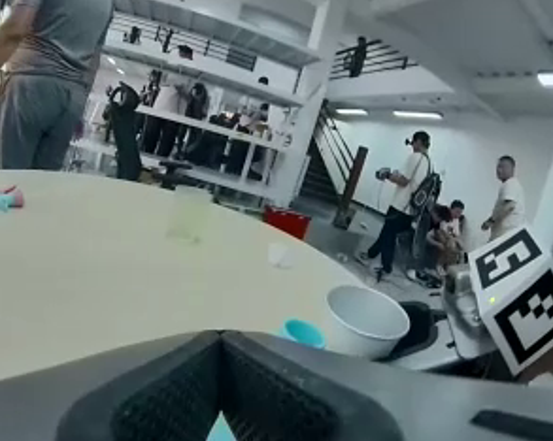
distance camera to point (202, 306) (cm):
37.2
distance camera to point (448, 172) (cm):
504.0
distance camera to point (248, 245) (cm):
65.4
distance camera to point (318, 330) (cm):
15.6
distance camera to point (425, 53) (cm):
313.8
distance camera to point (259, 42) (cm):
215.9
